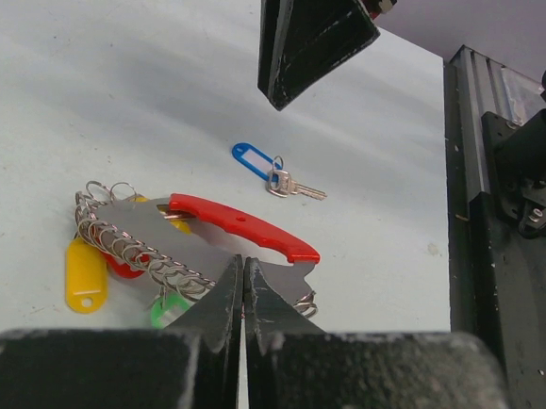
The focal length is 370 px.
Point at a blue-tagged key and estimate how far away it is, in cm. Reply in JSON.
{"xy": [245, 153], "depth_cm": 32.3}
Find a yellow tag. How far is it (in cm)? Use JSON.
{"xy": [86, 263], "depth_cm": 22.6}
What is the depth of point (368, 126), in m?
0.404
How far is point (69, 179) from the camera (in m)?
0.260
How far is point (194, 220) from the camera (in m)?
0.264
